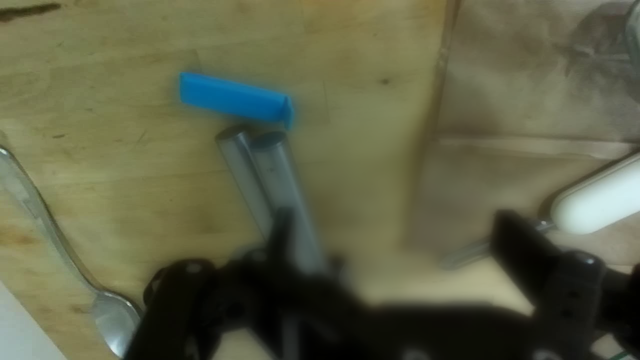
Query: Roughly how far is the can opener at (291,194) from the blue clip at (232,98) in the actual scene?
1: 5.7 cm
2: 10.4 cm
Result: 1
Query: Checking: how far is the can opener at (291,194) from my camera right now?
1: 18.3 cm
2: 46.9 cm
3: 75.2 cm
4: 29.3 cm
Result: 1
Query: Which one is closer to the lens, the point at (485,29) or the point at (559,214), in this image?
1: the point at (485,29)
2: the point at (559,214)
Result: 1
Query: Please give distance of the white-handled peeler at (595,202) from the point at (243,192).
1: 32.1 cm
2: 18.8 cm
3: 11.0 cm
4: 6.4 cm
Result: 2
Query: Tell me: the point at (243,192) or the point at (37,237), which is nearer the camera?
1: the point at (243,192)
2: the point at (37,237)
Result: 1
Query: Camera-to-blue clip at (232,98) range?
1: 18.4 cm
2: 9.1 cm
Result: 1
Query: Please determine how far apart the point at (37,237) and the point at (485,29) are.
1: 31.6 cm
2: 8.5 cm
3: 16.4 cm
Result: 1
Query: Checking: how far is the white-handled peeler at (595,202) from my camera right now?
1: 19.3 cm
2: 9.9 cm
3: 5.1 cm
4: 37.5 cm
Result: 1
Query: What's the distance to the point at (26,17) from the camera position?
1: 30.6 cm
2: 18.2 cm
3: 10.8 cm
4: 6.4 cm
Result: 2
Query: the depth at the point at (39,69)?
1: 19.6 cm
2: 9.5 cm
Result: 1
